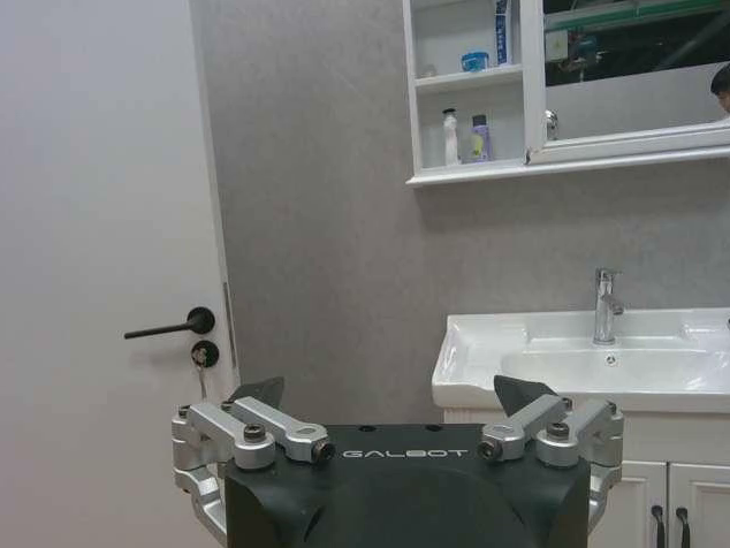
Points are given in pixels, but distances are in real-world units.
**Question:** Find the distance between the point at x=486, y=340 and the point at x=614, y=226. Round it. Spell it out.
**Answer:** forty-four centimetres

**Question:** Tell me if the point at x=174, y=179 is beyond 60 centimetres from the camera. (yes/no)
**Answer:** yes

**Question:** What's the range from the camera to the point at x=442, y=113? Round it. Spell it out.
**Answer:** one hundred twenty-two centimetres

